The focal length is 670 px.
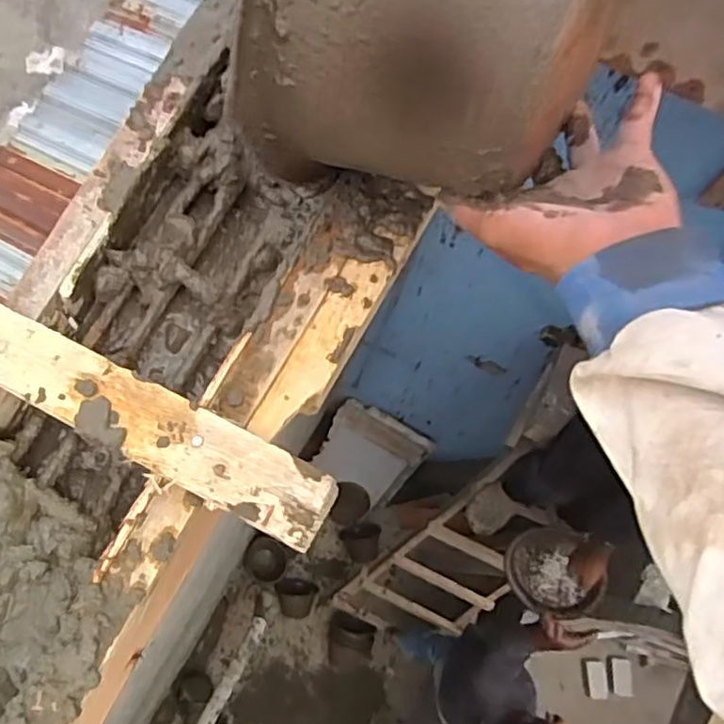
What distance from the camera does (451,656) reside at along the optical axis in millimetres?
2525

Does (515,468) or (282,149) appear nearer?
(282,149)

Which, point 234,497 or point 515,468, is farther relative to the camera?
point 515,468

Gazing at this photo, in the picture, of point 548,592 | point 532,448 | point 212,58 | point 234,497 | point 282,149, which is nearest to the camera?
point 234,497

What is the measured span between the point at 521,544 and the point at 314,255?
151.1cm

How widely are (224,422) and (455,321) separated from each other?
204.2 cm

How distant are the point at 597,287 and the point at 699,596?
0.166m

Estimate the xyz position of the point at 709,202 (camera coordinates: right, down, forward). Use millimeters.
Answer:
(645, -290, 1479)

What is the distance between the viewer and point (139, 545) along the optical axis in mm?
449

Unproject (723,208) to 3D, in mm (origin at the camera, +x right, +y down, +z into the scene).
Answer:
(665, -276, 1466)

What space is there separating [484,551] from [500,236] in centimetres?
225.9

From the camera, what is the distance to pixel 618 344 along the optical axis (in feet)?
1.197

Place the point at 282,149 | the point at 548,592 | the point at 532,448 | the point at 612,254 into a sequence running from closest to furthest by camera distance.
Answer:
the point at 612,254
the point at 282,149
the point at 548,592
the point at 532,448

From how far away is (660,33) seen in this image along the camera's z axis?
3.476 ft

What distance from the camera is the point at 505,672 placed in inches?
80.55

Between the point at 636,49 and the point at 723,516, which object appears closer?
the point at 723,516

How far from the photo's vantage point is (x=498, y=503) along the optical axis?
6.954 feet

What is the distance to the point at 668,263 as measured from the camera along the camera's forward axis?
38.7cm

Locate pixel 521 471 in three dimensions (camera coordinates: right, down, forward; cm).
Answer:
(46.9, 35.2, 214.5)

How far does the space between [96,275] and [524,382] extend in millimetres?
2240

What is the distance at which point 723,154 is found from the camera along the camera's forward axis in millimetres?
1424

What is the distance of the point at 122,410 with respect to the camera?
1.471ft

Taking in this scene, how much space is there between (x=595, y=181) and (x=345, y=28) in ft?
0.582
